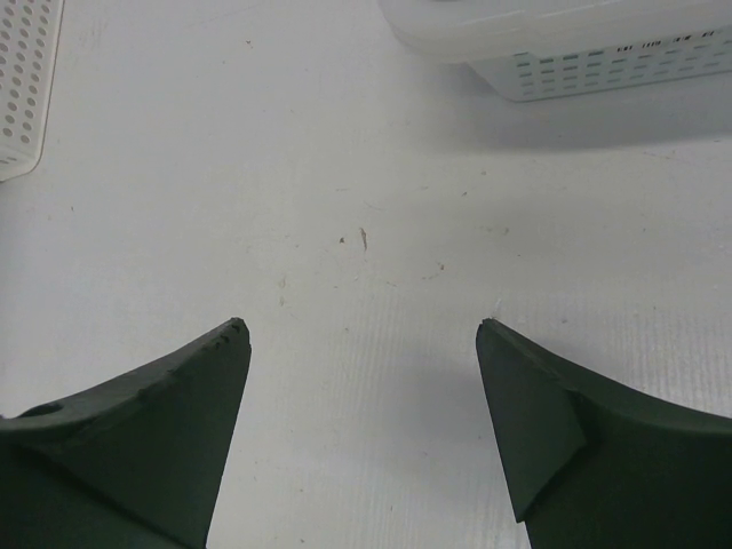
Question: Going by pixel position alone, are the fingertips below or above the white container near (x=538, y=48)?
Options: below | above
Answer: below

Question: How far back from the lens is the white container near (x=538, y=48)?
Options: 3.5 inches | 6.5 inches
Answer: 6.5 inches

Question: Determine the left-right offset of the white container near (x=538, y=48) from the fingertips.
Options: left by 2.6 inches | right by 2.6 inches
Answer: right by 2.6 inches

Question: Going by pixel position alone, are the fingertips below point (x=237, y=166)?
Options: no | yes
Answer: yes

